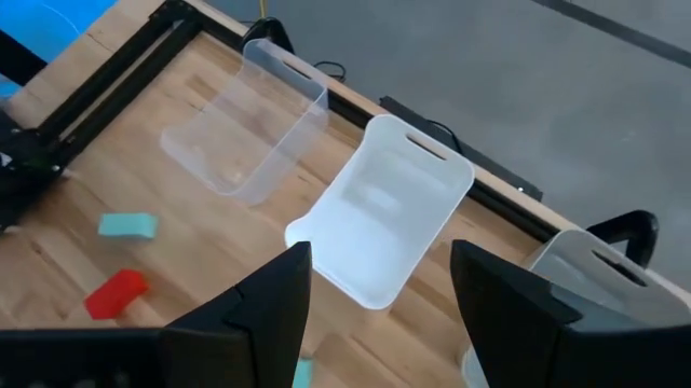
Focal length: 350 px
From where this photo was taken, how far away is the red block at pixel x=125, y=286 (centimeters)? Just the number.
43.6
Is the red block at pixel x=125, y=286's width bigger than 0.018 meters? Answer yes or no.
yes
